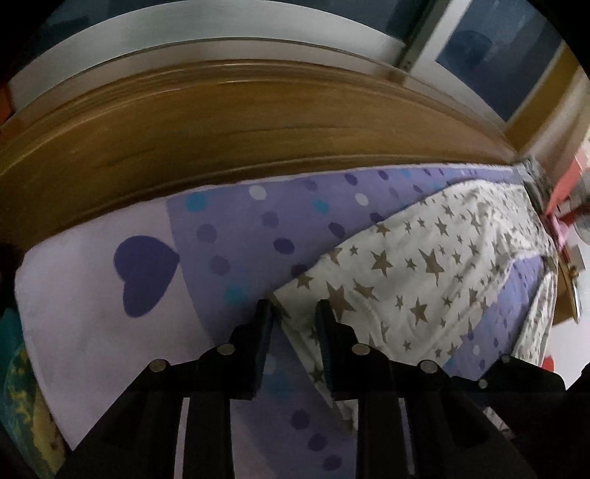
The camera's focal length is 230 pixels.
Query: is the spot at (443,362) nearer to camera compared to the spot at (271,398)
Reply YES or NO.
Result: NO.
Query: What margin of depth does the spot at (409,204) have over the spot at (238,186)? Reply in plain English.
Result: Around 4.5 cm, I think.
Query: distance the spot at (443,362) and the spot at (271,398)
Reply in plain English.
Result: About 14.8 cm apart.
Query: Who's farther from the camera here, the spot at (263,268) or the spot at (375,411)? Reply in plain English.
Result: The spot at (263,268) is the farther one.
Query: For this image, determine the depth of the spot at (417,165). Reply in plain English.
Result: Maybe 25.1 cm.
